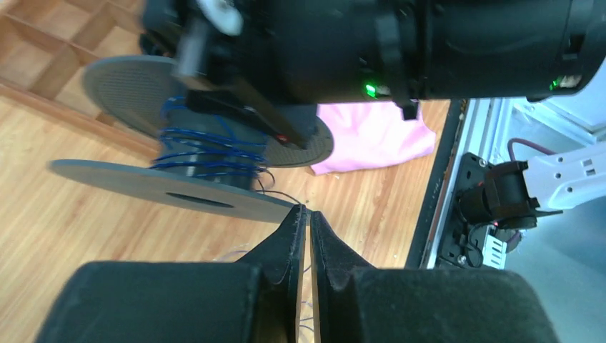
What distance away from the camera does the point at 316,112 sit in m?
0.16

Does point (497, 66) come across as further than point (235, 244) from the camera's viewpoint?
No

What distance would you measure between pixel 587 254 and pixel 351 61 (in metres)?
0.68

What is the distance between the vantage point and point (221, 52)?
0.316ft

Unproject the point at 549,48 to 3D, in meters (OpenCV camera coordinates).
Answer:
(0.069, -0.036, 0.088)

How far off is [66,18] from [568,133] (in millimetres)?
928

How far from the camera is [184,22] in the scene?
99mm

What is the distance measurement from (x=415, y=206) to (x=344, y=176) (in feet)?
0.42

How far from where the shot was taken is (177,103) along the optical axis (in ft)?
0.70

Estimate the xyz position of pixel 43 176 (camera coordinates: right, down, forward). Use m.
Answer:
(-0.339, 0.003, 0.390)

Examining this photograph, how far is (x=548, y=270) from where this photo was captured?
0.52 m

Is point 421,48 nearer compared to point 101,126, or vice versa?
point 421,48

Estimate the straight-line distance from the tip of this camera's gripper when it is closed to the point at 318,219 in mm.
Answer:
27

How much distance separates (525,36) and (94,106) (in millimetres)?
499

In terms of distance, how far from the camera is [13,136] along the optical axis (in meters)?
0.40

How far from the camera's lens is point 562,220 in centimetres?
56.0

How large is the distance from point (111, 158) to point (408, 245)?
446 millimetres

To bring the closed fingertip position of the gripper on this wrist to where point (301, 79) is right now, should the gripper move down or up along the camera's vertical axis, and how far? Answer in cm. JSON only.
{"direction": "up", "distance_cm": 5.5}

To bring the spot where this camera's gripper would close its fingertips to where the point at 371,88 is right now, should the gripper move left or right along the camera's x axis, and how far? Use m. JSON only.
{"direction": "right", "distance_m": 0.025}

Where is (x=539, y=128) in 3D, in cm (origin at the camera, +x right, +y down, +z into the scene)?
(46.6, -9.4, 61.6)

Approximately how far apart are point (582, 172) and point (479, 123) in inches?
10.86

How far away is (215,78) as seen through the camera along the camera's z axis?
0.10 metres

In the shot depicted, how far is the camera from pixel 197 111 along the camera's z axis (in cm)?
20.8

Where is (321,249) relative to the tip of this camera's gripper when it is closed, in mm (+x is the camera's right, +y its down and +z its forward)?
(5, 4, -57)

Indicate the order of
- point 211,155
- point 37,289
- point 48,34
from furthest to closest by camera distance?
1. point 48,34
2. point 37,289
3. point 211,155

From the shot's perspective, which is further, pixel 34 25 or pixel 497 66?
pixel 34 25

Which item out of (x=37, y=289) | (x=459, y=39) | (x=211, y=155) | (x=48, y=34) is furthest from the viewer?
(x=48, y=34)
